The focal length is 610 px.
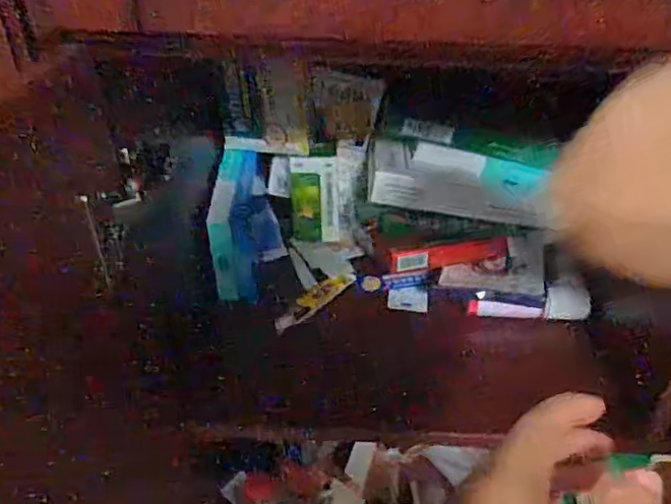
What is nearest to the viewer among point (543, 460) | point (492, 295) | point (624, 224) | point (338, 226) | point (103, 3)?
point (624, 224)

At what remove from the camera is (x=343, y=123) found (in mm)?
646

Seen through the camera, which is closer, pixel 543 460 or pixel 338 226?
pixel 543 460

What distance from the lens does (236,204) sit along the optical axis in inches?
24.44

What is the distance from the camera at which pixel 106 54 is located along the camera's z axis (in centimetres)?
42.4

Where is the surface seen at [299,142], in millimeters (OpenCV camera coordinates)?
(-38, -115, 642)

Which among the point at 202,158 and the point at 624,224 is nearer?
the point at 624,224

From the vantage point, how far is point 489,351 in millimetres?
617

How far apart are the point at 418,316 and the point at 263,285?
0.535ft

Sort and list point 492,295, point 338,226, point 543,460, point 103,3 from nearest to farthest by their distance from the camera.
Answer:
1. point 543,460
2. point 103,3
3. point 492,295
4. point 338,226

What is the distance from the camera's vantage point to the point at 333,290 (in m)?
0.635

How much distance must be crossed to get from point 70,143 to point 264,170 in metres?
0.311

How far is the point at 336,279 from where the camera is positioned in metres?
0.641

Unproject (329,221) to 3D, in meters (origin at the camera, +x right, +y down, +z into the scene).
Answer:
(-0.006, -0.035, 0.690)

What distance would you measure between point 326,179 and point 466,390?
266 mm

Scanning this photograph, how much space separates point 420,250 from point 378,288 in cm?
6.1

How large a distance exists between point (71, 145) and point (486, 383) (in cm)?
44.0

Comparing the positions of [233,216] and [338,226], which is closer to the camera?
[233,216]

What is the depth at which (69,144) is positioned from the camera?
41.2 centimetres

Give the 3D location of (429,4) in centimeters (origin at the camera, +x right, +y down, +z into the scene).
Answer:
(4.9, -12.9, 31.9)

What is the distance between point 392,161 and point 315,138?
91 millimetres

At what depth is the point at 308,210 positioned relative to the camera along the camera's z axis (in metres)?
0.668

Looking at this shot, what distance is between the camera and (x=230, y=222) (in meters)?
0.610
